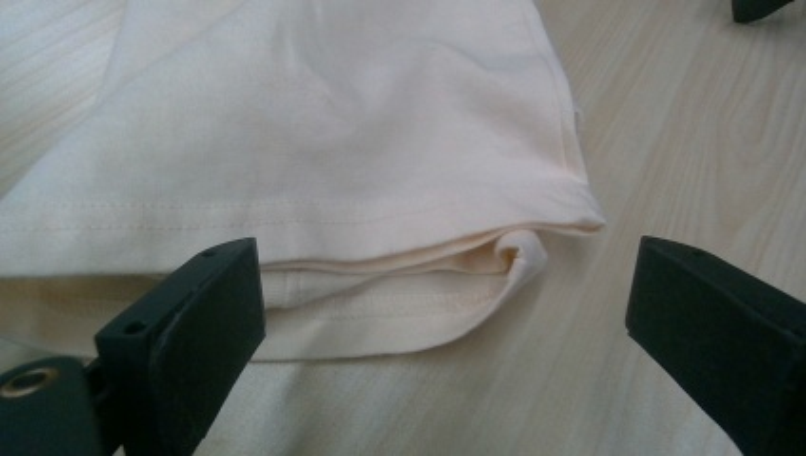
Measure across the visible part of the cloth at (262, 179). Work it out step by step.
Actual span: about 17.2 cm
Opposite edges: (21, 179), (586, 179)
Span in pixels = 586 - 21 = 565 px
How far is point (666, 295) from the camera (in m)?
0.08
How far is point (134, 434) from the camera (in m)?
0.06
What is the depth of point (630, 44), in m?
0.21
